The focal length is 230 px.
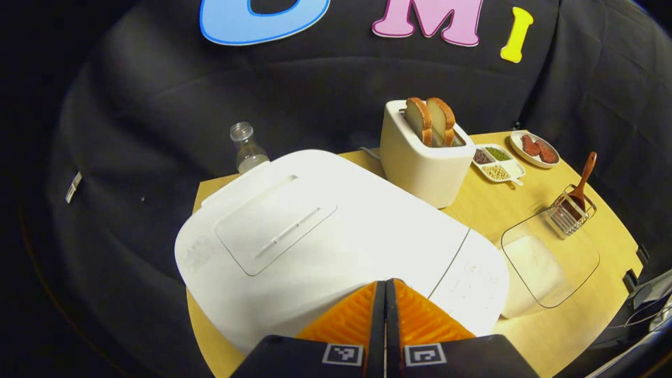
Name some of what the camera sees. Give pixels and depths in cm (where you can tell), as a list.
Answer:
- white rice cooker [324,238]: 18.2 cm
- white toaster [423,156]: 34.9 cm
- wire chopstick holder [571,211]
- control panel [474,280]: 14.0 cm
- glass bottle [248,149]
- wooden spoon [586,174]

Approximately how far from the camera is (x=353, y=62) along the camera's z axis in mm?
454

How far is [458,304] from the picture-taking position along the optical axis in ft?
0.416

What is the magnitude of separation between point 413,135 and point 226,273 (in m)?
0.367

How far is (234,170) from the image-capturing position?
0.588m

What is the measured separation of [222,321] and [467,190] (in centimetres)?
54.2

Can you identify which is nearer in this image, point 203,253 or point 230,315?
point 230,315

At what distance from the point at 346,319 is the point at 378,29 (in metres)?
0.577

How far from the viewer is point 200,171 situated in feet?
1.791

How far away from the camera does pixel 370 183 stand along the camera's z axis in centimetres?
22.8

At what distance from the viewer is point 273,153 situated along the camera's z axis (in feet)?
1.940

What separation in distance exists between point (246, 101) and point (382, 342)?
0.532 meters

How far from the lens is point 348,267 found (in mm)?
160

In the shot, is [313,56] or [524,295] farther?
[313,56]

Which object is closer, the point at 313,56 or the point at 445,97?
the point at 313,56

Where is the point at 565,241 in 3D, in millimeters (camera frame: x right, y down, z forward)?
(521, 151, 305)

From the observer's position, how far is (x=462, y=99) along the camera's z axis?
55.2cm

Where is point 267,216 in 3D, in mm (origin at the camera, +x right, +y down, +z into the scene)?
(-65, 29, 202)
